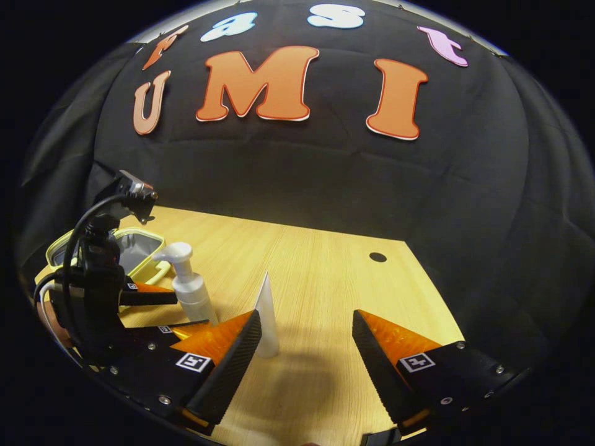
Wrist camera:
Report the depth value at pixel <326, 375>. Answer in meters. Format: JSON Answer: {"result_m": 0.19}
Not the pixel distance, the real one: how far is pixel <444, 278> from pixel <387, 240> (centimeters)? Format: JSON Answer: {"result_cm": 36}
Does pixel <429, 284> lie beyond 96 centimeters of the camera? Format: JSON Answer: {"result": false}
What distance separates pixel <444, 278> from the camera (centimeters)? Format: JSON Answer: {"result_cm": 63}
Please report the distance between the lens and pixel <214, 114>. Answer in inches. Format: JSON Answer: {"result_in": 19}
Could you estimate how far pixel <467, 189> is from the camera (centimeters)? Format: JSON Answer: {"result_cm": 47}
